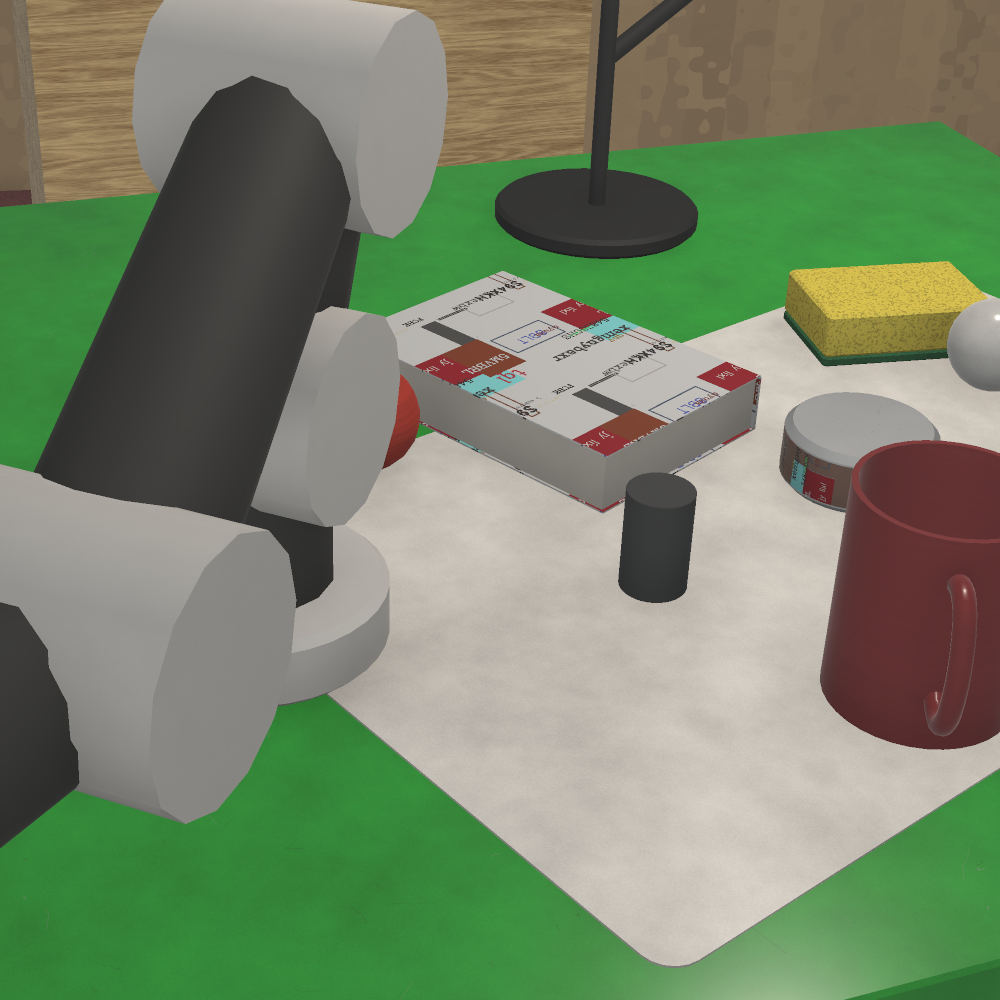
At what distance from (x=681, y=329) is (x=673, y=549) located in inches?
12.75

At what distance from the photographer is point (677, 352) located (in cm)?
105.0

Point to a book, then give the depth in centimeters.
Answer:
(567, 388), 100.5 centimeters

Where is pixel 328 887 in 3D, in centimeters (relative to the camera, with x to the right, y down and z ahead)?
(-6.8, 15.3, 70.6)

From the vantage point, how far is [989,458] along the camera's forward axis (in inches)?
31.77

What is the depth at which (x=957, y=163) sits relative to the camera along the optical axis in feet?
4.78

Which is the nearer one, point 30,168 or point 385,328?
point 385,328

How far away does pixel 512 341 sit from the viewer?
105.4 cm

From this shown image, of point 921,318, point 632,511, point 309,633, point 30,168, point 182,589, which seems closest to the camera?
point 182,589

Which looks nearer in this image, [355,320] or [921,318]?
[355,320]

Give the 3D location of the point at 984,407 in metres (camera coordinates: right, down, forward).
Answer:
(0.293, -0.056, 1.081)

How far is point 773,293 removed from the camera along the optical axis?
1218mm

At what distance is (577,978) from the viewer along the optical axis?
66.9 centimetres

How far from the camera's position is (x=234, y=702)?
1.876 ft

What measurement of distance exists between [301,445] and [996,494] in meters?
0.32

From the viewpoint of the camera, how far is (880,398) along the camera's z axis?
100.9cm

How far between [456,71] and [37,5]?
63.0cm

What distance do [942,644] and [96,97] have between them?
205.5 cm

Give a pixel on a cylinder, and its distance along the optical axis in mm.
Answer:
[657, 537], 866 mm
